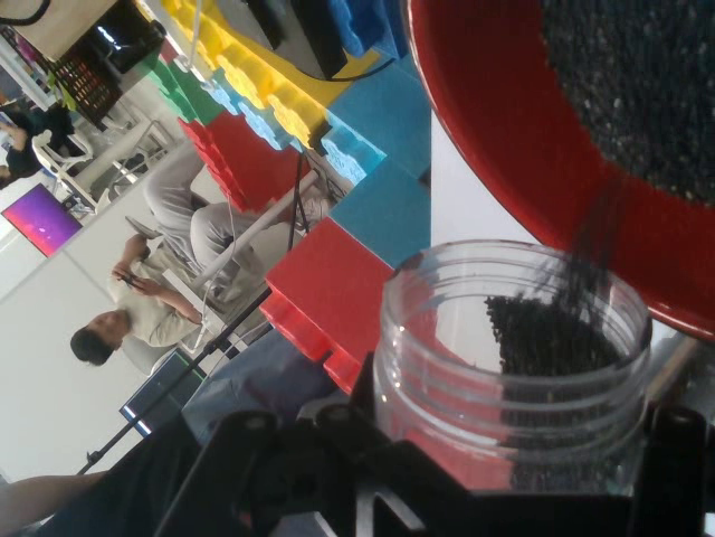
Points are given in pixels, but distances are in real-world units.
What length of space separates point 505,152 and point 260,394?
991mm

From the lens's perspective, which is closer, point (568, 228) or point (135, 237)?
point (568, 228)

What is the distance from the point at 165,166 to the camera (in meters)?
2.733

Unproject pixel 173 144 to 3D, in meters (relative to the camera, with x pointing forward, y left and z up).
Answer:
(4.574, 1.268, 0.820)

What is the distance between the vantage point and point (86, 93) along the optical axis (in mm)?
1516

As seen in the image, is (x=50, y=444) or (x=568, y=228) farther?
(x=50, y=444)

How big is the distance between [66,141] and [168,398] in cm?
247.7

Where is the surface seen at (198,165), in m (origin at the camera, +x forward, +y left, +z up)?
(2.787, 0.673, 0.417)

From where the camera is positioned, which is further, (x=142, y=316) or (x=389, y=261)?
(x=142, y=316)

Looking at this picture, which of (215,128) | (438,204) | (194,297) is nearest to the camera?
(438,204)

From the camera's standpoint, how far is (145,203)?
3205 mm

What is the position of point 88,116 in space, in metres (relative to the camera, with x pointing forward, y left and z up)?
(1.559, 0.624, 0.342)

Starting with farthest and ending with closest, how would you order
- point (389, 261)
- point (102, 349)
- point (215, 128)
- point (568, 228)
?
1. point (102, 349)
2. point (215, 128)
3. point (389, 261)
4. point (568, 228)

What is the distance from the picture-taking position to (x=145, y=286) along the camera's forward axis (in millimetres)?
2827

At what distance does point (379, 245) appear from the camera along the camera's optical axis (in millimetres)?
1064

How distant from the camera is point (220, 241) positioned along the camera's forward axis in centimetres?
263.3

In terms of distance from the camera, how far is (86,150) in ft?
14.275

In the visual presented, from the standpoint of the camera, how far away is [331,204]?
2.700 meters

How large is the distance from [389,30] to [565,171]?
0.661 metres

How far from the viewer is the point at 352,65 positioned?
112.9cm

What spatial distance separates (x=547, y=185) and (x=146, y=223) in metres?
3.115

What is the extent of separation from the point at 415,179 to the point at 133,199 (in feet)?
7.989

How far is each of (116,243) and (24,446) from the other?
3.211ft
